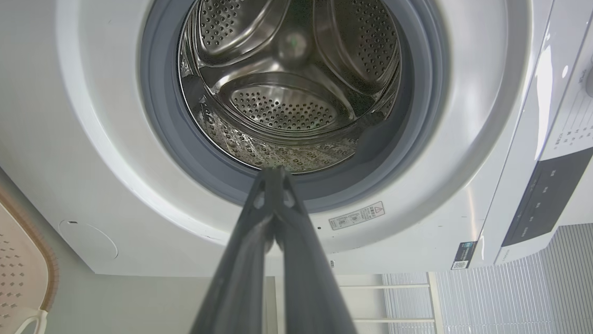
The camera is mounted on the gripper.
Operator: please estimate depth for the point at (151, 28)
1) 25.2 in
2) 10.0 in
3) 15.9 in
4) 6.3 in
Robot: 2
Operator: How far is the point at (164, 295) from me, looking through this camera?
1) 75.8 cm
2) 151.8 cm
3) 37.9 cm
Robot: 1
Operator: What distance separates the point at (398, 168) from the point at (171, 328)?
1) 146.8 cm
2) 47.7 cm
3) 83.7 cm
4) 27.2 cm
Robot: 3
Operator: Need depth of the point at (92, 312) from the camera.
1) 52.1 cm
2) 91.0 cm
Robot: 1
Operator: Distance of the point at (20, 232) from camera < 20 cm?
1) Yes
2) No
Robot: 2
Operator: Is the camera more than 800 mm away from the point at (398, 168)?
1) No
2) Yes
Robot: 1
